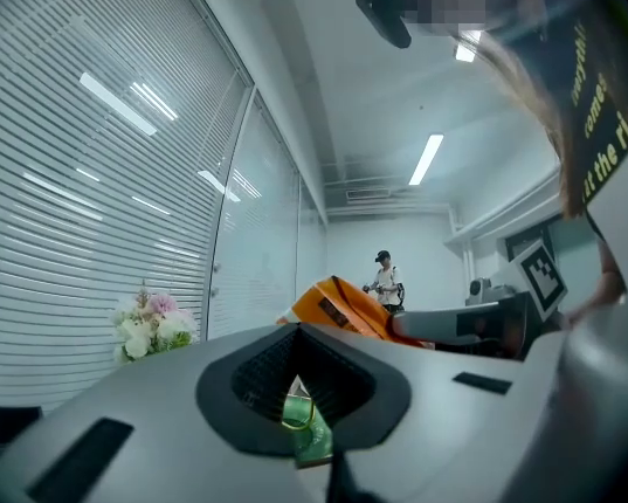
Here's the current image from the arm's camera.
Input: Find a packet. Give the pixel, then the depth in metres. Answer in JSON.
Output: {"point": [350, 307], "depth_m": 0.17}
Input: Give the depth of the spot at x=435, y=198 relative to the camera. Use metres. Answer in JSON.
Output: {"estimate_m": 3.31}
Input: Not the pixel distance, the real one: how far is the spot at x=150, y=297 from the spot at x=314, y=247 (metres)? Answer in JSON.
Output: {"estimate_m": 2.32}
